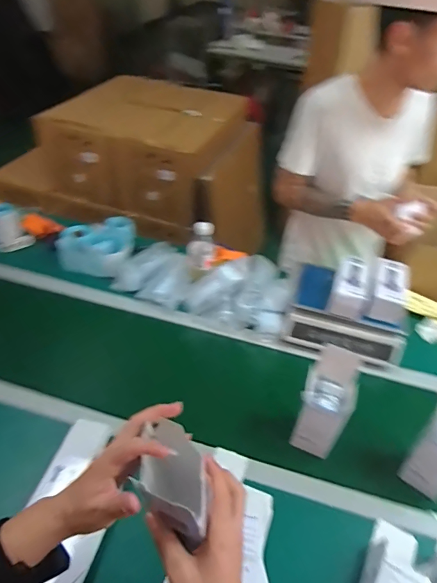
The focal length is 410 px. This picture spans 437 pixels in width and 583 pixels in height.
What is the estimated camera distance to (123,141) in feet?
6.03

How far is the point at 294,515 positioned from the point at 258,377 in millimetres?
514

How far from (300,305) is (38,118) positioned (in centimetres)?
170.2

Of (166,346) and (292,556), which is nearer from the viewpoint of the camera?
(292,556)

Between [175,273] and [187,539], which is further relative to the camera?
[175,273]

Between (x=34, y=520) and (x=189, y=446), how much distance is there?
180mm

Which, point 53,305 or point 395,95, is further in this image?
point 53,305

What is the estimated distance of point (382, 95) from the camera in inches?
37.99

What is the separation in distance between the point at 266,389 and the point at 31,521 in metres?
0.88

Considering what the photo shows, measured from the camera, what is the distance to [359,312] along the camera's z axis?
0.98 m

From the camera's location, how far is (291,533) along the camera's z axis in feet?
2.45

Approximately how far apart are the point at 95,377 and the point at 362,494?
81.1cm

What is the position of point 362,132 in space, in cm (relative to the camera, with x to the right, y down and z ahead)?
(35.8, -39.6, 102.6)

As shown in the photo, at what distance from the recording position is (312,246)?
1.31 meters

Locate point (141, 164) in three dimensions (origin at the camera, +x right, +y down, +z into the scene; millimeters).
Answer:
(-342, -565, 1841)

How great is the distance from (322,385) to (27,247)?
1.01 metres

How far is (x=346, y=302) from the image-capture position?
966mm

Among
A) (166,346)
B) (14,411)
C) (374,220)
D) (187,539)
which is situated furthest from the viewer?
(166,346)

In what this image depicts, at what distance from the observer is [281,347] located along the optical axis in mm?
1069

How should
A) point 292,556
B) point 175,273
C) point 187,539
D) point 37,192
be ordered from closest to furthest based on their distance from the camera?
point 187,539
point 292,556
point 175,273
point 37,192

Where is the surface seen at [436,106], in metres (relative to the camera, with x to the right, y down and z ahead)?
(0.549, -0.467, 1.041)

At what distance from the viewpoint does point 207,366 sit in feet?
4.18

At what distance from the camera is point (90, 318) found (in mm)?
1220
